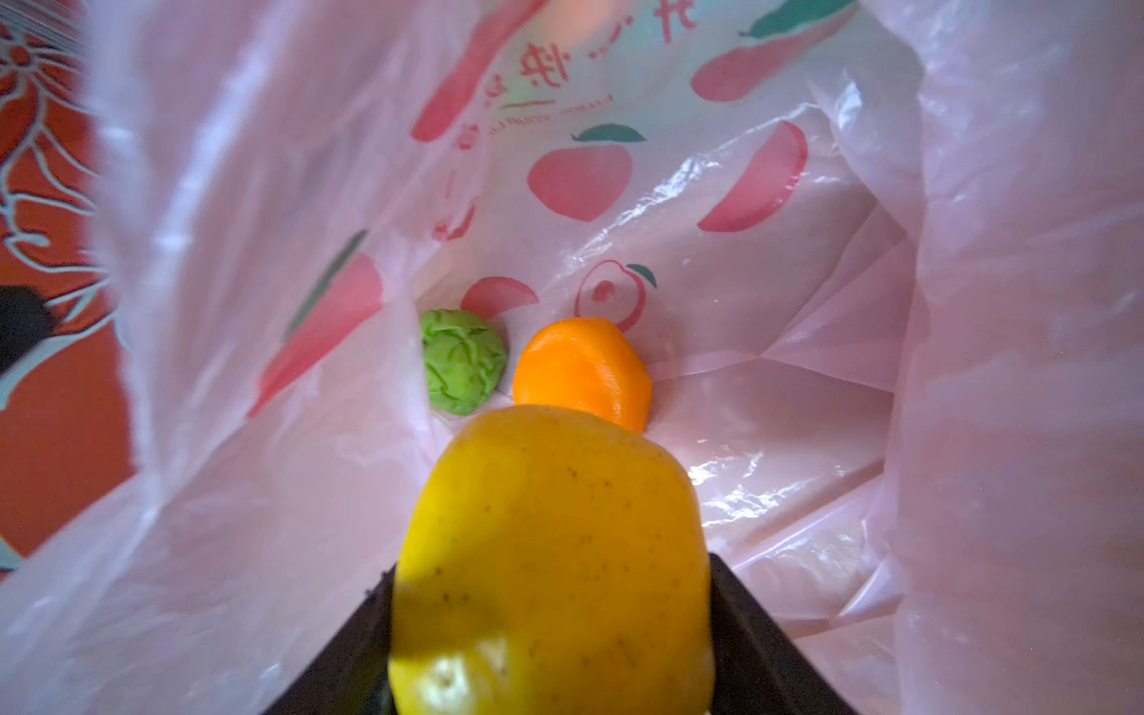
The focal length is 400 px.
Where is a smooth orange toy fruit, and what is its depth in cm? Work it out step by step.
Location: (586, 372)
Edges: (523, 352), (652, 384)
Apparent size = √((652 - 523)² + (384 - 352)²) = 133 px
True size ≈ 7.2 cm
Distance from the camera = focal length × true size / apparent size = 400 × 7.2 / 133 = 21.7 cm
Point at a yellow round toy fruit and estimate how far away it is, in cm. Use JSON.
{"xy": [550, 544], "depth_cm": 7.2}
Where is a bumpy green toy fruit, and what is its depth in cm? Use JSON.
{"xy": [463, 361], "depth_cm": 25.2}
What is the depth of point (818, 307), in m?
0.180
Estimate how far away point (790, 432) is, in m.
0.181
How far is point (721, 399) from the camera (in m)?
0.200
